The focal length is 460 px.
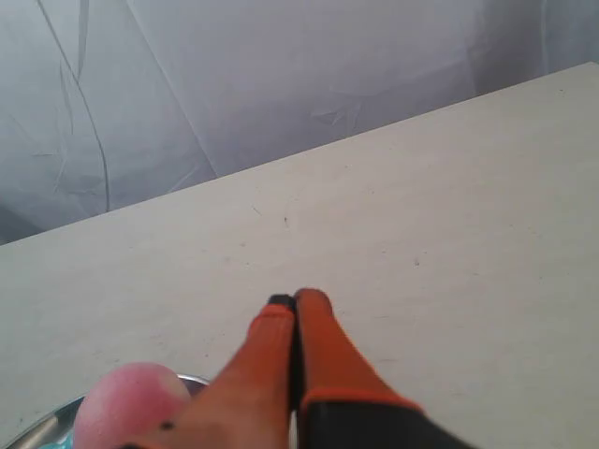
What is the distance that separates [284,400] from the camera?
72mm

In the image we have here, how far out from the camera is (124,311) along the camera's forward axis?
19.60 inches

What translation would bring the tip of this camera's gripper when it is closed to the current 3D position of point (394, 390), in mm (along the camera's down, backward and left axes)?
(95, -197, -66)

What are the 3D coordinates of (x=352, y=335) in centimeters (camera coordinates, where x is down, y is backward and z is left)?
(10.4, -36.9, -4.3)

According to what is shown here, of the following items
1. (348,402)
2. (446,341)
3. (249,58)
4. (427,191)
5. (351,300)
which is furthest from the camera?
(249,58)

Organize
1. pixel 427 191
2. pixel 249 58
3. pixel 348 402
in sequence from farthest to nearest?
pixel 249 58 > pixel 427 191 > pixel 348 402

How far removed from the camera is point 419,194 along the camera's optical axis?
0.506 metres

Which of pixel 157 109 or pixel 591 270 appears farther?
pixel 157 109

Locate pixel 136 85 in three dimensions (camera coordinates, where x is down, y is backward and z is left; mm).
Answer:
(-202, -780, 272)

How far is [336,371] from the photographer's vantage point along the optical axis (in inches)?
3.15

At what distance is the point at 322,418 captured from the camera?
0.215ft

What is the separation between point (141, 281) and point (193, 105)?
0.366 m

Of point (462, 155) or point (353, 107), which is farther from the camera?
point (353, 107)

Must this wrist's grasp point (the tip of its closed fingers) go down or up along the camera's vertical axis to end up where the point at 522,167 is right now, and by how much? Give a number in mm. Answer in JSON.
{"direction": "up", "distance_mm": 72}

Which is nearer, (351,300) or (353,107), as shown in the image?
(351,300)

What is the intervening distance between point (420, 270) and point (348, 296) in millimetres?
67

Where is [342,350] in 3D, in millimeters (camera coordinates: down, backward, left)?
(28, -88, -8)

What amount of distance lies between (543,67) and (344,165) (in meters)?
0.400

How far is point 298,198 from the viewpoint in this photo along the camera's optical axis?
587 millimetres

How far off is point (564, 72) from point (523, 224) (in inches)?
13.77

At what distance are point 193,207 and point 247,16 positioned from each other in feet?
1.004

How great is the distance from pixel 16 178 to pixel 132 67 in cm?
33.3

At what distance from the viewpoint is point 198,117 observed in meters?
0.807

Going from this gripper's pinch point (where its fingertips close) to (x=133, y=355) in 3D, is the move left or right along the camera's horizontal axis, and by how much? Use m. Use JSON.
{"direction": "left", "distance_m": 0.153}

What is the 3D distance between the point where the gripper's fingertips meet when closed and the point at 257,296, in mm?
334

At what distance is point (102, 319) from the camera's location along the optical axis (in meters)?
0.498

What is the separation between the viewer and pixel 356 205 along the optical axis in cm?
52.9
